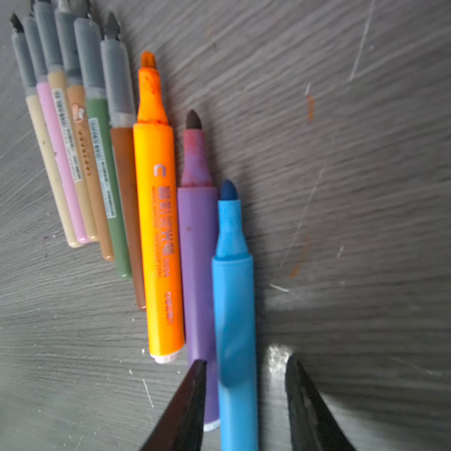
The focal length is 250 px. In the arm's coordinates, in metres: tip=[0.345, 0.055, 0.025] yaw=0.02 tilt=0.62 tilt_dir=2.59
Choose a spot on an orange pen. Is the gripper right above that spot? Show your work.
Orange pen: at (157, 215)
Where the gripper would land: (246, 372)
Error right in the image ≈ -0.039 m
Error up in the image ≈ 0.054 m
Image right, in the arm's axes = (cos(yaw), sin(yaw)) = (cos(0.02), sin(0.02)) = (1.000, 0.020)
Image up, in the arm's axes = (-sin(yaw), cos(yaw)) = (-0.020, 1.000)
Move = error right · image right + error up · image up = -0.039 · (1.000, 0.020) + 0.054 · (-0.020, 1.000) = (-0.040, 0.053) m
New position = tip + move = (0.345, 0.055) + (-0.040, 0.053) = (0.305, 0.108) m
Length of the move = √((-0.040)² + 0.053²) = 0.066 m
Lined up (within 0.02 m)? 0.066 ≥ 0.02, so no
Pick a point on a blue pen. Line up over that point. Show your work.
Blue pen: at (232, 262)
Where the gripper would land: (246, 372)
Error right in the image ≈ -0.003 m
Error up in the image ≈ 0.040 m
Image right, in the arm's axes = (cos(yaw), sin(yaw)) = (cos(0.02), sin(0.02)) = (1.000, 0.020)
Image up, in the arm's axes = (-sin(yaw), cos(yaw)) = (-0.020, 1.000)
Move = error right · image right + error up · image up = -0.003 · (1.000, 0.020) + 0.040 · (-0.020, 1.000) = (-0.004, 0.040) m
New position = tip + move = (0.345, 0.055) + (-0.004, 0.040) = (0.341, 0.095) m
Length of the move = √((-0.004)² + 0.040²) = 0.040 m
Lined up before the move (within 0.02 m)? 0.040 ≥ 0.02, so no
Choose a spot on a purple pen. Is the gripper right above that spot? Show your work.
Purple pen: at (197, 194)
Where the gripper would land: (246, 372)
Error right in the image ≈ -0.019 m
Error up in the image ≈ 0.061 m
Image right, in the arm's axes = (cos(yaw), sin(yaw)) = (cos(0.02), sin(0.02)) = (1.000, 0.020)
Image up, in the arm's axes = (-sin(yaw), cos(yaw)) = (-0.020, 1.000)
Move = error right · image right + error up · image up = -0.019 · (1.000, 0.020) + 0.061 · (-0.020, 1.000) = (-0.020, 0.061) m
New position = tip + move = (0.345, 0.055) + (-0.020, 0.061) = (0.325, 0.116) m
Length of the move = √((-0.020)² + 0.061²) = 0.064 m
Lined up (within 0.02 m)? 0.064 ≥ 0.02, so no
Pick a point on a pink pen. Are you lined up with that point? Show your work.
Pink pen: at (29, 22)
Where the gripper would land: (246, 372)
Error right in the image ≈ -0.120 m
Error up in the image ≈ 0.141 m
Image right, in the arm's axes = (cos(yaw), sin(yaw)) = (cos(0.02), sin(0.02)) = (1.000, 0.020)
Image up, in the arm's axes = (-sin(yaw), cos(yaw)) = (-0.020, 1.000)
Move = error right · image right + error up · image up = -0.120 · (1.000, 0.020) + 0.141 · (-0.020, 1.000) = (-0.123, 0.139) m
New position = tip + move = (0.345, 0.055) + (-0.123, 0.139) = (0.222, 0.194) m
Length of the move = √((-0.123)² + 0.139²) = 0.186 m
Lined up (within 0.02 m)? 0.186 ≥ 0.02, so no
